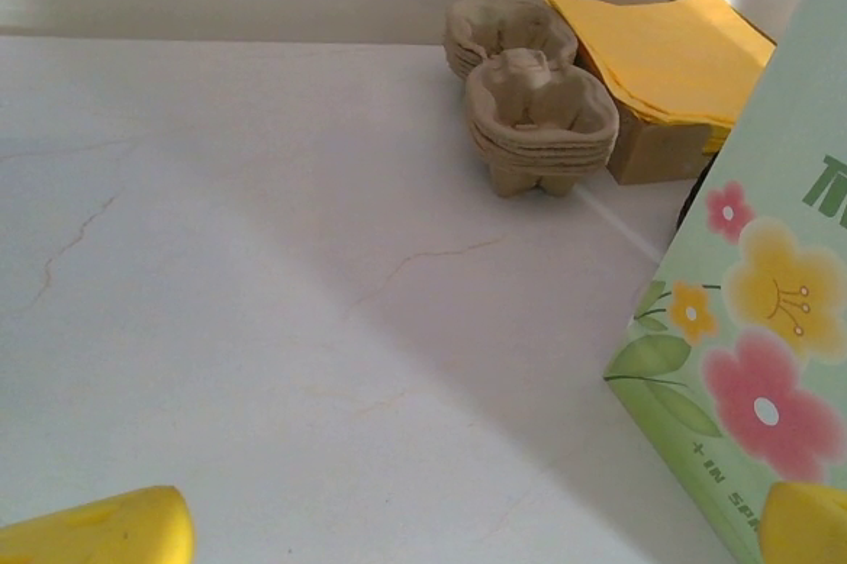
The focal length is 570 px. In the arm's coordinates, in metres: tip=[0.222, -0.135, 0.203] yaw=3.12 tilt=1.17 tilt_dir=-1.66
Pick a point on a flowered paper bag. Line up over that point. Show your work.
Flowered paper bag: pixel (772, 361)
Going straight down, the gripper lands: below the picture
Offset right in the picture ≈ 0.130 m
Offset up in the picture ≈ 0.093 m
Picture right, in the arm's axes = (cos(yaw), sin(yaw)) = (cos(3.12), sin(3.12)) = (-1.000, 0.022)
Picture up, in the arm's axes = (-sin(yaw), cos(yaw)) = (-0.022, -1.000)
Move = offset right * picture right + offset up * picture up = 0.130 * (-1.000, 0.022) + 0.093 * (-0.022, -1.000) = (-0.132, -0.090) m
Target = tip + move = (0.222, -0.135) + (-0.132, -0.090) = (0.090, -0.225) m
Distance to move = sqrt((-0.132)^2 + (-0.090)^2) = 0.160 m
Lined up to begin with (within 0.02 m)? 0.160 >= 0.02, so no
